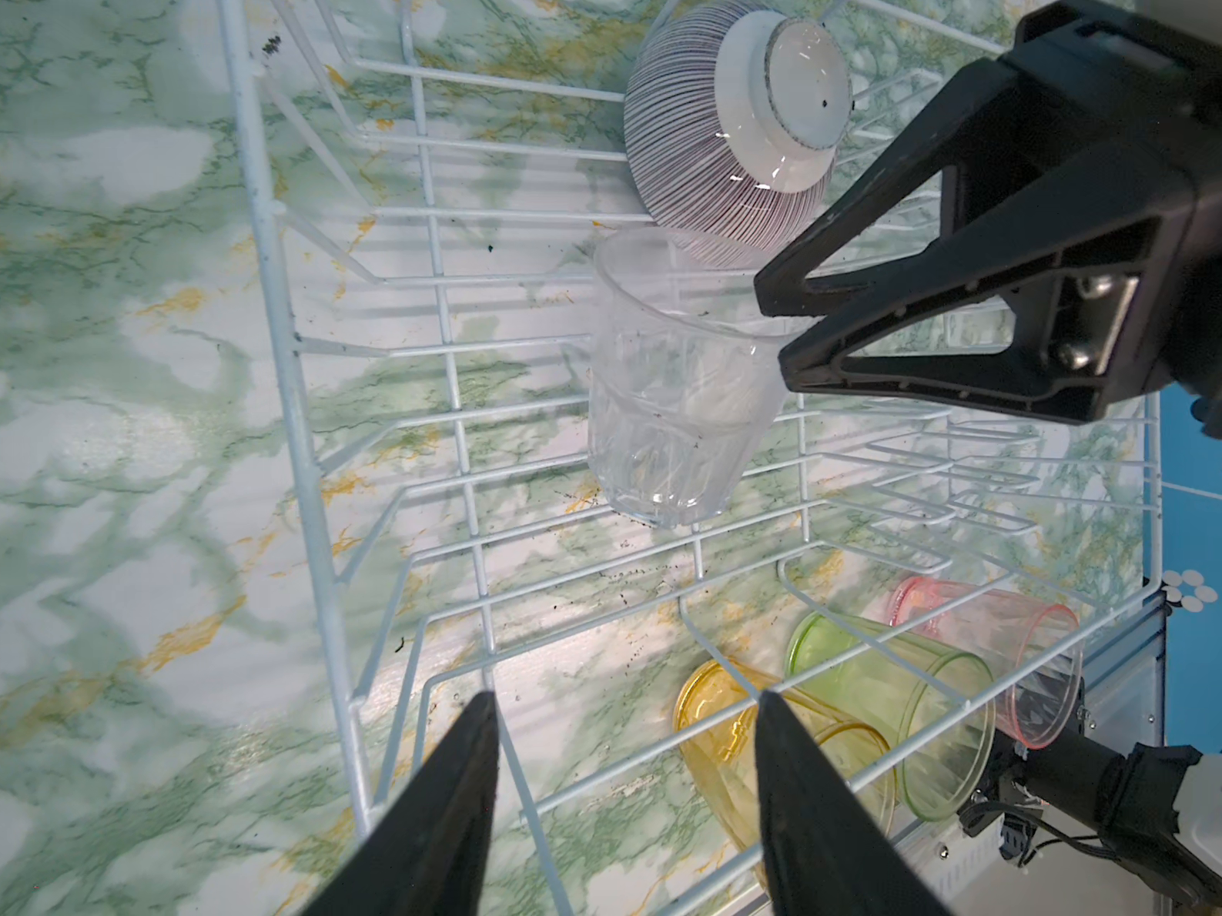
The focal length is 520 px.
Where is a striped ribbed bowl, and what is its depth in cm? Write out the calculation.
Position in the image: (738, 104)
Opposite edges: (627, 91), (835, 150)
Size in the image = sqrt((835 - 627)**2 + (150 - 91)**2) = 216 px
Actual size ~ 9.2 cm
Depth = focal length * actual size / size in the image = 520 * 9.2 / 216 = 22.1 cm
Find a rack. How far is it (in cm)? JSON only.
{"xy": [897, 486], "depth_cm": 38.5}
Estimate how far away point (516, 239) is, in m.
0.244
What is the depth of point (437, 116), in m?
0.226
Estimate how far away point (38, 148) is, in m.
0.170
